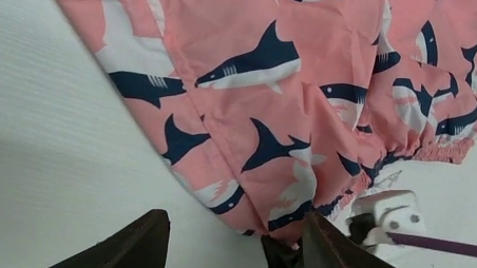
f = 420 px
To line the gripper up with the shorts at x=341, y=75, it needs to move 3.5 inches to the right.
The shorts at x=341, y=75 lies ahead of the gripper tips, along the gripper axis, by 9.0 inches.
